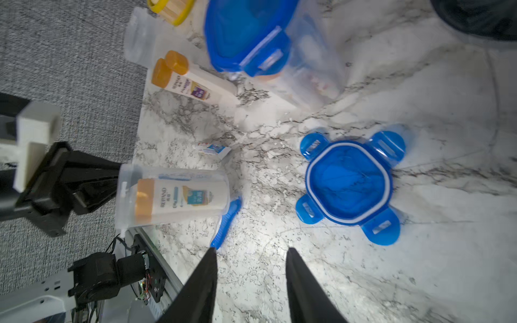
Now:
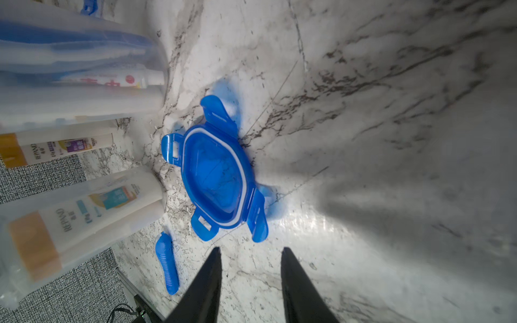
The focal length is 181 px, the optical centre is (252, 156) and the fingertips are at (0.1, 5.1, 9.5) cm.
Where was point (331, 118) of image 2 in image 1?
[493, 194]
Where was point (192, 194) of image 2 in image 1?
[308, 184]
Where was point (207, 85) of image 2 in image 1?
[380, 121]
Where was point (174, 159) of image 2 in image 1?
[306, 153]
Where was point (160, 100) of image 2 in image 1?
[315, 105]
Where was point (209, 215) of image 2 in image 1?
[321, 206]
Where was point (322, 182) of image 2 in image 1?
[460, 228]
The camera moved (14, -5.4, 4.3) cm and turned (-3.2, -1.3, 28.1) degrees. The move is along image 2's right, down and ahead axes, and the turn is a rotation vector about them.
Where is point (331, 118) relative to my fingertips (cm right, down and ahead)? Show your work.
Match in image 1: (493, 194)
Lens distortion: small
Corrected for the turn = (493, 194) rotated by (3.2, 1.3, -28.1) degrees = (493, 62)
Shift in x = 493 - 331 = 162 px
Pixels from centre = 493 - 252 = 241 px
Depth = (focal length * move right - pixels from centre * move ahead) / shift = (181 * 14 - 241 * 4.3) / 162 = (2534 - 1036.3) / 162 = 1497.7 / 162 = 9.2 cm
Right of the camera = (x - centre x) * depth / focal length = (331 - 252) * 9.2 / 181 = 4.0 cm
Down from the camera = (y - centre y) * depth / focal length = (118 - 156) * 9.2 / 181 = -1.9 cm
From the fingertips = (right, down, depth) - fingertips = (4.0, -1.9, 9.2) - (0.1, 5.1, 9.5) = (3.9, -7.0, -0.3) cm
Between the fingers? no
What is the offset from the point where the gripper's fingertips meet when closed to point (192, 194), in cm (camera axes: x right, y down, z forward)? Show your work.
Match in image 1: (308, 184)
Lens distortion: small
Corrected for the turn = (308, 184) rotated by (3.2, 1.3, -28.1) degrees = (316, 144)
Shift in x = 316 - 192 = 124 px
Pixels from centre = 316 - 252 = 64 px
Depth = (focal length * move right - pixels from centre * move ahead) / shift = (181 * 14 - 64 * 4.3) / 124 = (2534 - 275.2) / 124 = 2258.8 / 124 = 18.2 cm
Right of the camera ≈ -6.0 cm
Down from the camera ≈ 3.5 cm
From the fingertips = (right, down, depth) - fingertips = (-6.0, 3.5, 18.2) - (0.1, 5.1, 9.5) = (-6.1, -1.6, 8.7) cm
Between the fingers? no
